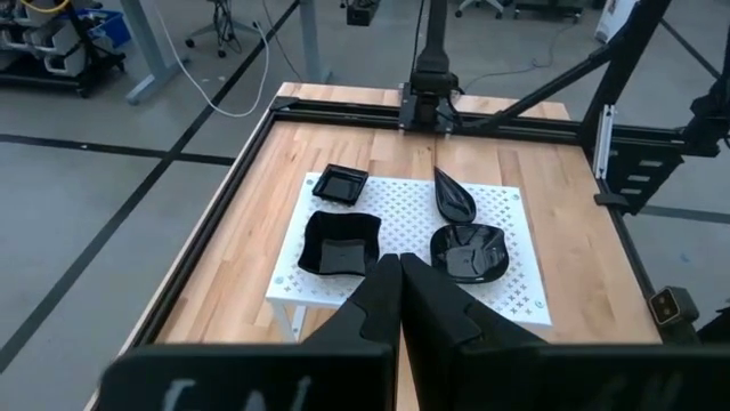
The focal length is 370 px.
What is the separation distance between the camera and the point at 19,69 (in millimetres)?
2604

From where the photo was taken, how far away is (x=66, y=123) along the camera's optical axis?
241.7 centimetres

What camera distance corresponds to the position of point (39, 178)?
2059 mm

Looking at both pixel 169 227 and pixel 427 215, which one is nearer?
pixel 427 215

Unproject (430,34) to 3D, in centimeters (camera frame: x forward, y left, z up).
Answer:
(78.2, -13.3, 37.0)

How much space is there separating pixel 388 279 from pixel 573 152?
2.866 feet

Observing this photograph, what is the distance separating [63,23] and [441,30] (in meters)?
2.878

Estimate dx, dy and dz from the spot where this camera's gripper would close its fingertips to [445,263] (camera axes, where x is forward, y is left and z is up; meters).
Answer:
(0.308, -0.077, -0.042)

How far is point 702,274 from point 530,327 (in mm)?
1732

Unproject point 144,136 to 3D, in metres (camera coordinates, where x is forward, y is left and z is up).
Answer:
(2.334, 1.424, 0.462)

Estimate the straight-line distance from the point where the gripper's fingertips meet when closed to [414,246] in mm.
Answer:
365

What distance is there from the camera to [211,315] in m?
0.552

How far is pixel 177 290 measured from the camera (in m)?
0.574

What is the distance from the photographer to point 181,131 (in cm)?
236.3

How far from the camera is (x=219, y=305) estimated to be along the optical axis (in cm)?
56.4

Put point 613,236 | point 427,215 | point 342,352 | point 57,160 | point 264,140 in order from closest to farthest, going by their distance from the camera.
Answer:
1. point 342,352
2. point 427,215
3. point 613,236
4. point 264,140
5. point 57,160

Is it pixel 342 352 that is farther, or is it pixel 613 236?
pixel 613 236

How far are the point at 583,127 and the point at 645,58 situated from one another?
297.7cm

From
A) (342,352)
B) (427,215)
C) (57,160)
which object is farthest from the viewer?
(57,160)

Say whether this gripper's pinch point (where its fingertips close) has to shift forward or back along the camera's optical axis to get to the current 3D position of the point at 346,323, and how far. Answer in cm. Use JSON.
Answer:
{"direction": "back", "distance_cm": 4.5}

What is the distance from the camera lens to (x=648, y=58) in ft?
9.750

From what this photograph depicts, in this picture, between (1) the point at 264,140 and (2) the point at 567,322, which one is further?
(1) the point at 264,140

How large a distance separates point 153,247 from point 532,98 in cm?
170.6

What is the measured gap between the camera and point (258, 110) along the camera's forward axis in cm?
251.9

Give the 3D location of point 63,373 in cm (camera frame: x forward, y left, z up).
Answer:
(132.8, 110.7, -59.9)

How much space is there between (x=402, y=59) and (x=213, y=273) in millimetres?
2773

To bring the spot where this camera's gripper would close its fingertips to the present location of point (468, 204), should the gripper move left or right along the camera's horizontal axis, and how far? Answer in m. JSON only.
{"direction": "right", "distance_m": 0.123}
